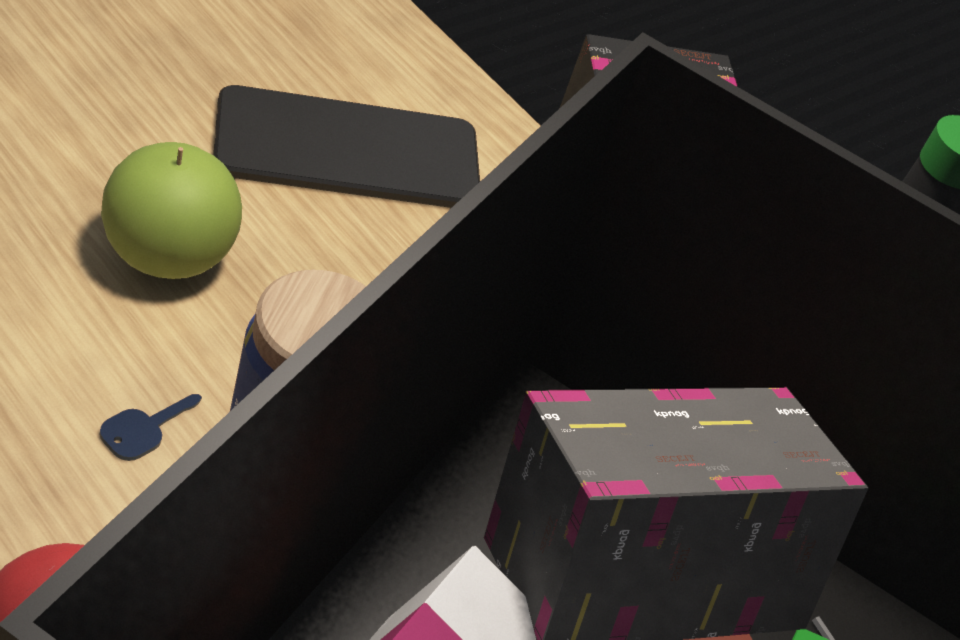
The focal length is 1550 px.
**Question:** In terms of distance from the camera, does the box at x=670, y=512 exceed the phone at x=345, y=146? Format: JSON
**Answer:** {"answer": false}

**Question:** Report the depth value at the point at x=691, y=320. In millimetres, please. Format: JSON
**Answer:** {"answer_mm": 766}

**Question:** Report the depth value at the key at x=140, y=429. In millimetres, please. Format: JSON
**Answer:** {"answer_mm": 752}

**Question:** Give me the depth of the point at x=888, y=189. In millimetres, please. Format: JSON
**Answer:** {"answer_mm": 667}

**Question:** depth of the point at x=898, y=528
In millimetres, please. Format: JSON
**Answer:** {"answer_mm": 769}

